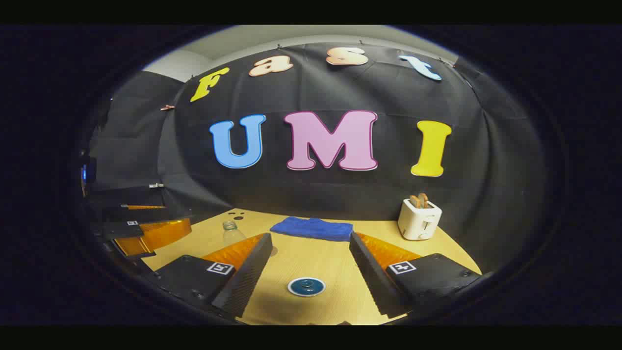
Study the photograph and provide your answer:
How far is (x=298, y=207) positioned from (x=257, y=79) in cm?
78.0

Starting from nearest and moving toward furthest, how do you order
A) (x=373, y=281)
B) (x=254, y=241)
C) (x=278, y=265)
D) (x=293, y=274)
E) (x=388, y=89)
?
(x=373, y=281)
(x=254, y=241)
(x=293, y=274)
(x=278, y=265)
(x=388, y=89)

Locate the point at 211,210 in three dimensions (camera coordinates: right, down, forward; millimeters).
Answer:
(-616, 246, 800)

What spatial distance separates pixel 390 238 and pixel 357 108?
0.626 m

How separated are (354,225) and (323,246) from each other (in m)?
0.221

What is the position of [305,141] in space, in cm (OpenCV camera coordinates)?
(-2.4, -16.4, 65.5)

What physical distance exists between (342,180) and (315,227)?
255mm

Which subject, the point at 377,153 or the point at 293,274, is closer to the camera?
the point at 293,274

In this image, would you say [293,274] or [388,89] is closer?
[293,274]

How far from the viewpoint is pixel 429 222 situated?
41.8 cm

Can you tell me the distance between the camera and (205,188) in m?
0.805

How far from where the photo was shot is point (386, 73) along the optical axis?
51.3cm

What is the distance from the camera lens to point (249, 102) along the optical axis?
667mm

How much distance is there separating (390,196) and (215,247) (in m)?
0.781

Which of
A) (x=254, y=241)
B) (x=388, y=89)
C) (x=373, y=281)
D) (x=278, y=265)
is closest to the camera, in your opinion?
(x=373, y=281)

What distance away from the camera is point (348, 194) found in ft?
2.215

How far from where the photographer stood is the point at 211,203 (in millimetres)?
808

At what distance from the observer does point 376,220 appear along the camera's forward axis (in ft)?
2.261

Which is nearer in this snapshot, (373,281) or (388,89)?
(373,281)

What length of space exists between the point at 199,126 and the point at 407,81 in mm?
1158

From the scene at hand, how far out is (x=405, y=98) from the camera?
0.523 meters

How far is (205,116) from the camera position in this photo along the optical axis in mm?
720

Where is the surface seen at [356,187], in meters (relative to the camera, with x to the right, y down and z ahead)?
(0.200, 0.060, 0.659)
